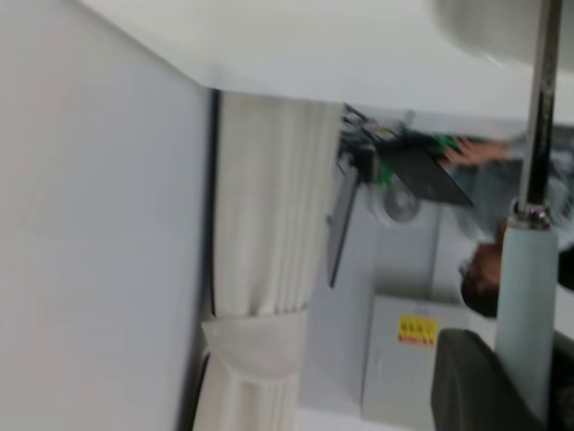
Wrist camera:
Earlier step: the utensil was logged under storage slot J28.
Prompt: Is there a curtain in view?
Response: Yes, there is a cream-coloured curtain.

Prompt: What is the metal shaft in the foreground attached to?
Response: The metal shaft is attached to a pale blue handle.

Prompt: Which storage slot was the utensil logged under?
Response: Slot J28

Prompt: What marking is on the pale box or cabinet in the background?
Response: A yellow label

Prompt: The surface at [388, 140]: more than 1000 mm from the lens or not? Write 1 for yes and 0 for no.
Response: 1

Prompt: Camera distance of the person at [485, 270]?
Response: 1933 mm

Prompt: How far apart, point to point, are the person at [485, 270] and the pale blue handle at [525, 297]?
Response: 1947 mm

